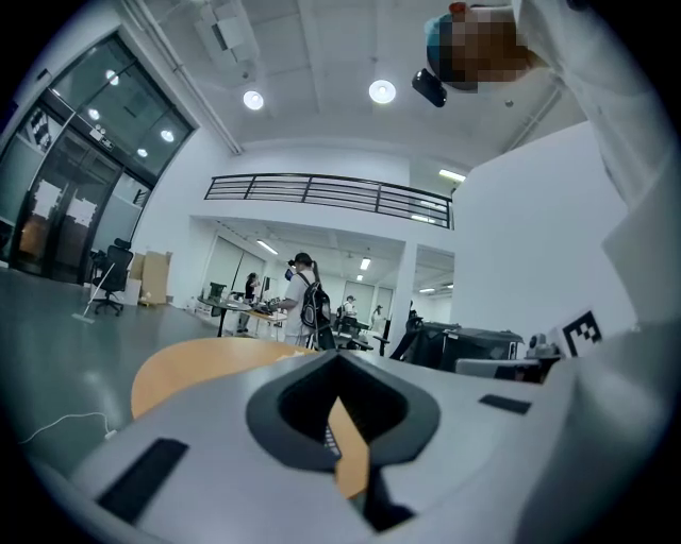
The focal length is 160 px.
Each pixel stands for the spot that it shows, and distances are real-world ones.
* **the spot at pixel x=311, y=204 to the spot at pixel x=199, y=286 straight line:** 13.6 feet
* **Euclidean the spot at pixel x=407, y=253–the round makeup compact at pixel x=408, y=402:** round makeup compact not found
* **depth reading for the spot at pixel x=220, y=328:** 6.1 feet
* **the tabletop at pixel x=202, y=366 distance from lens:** 1.4 feet
